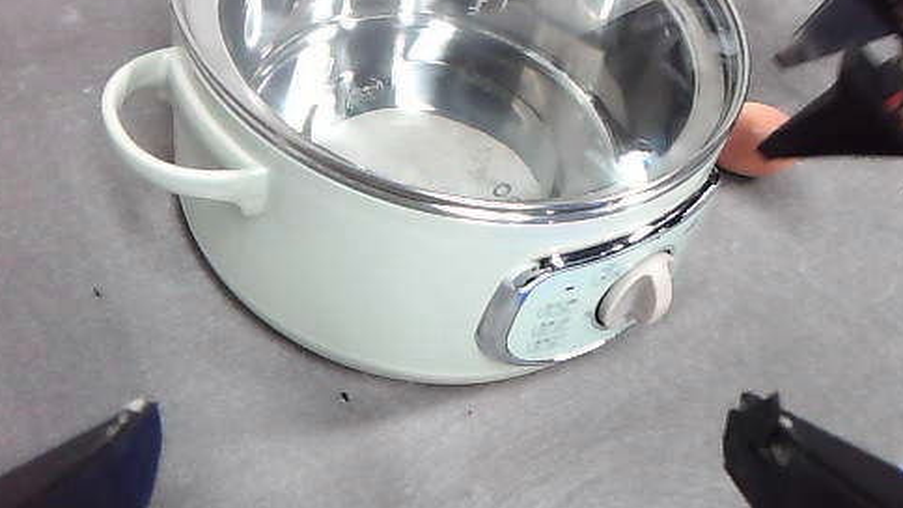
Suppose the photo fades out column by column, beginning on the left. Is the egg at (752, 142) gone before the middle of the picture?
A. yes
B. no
B
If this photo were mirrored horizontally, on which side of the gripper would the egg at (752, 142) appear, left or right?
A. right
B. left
B
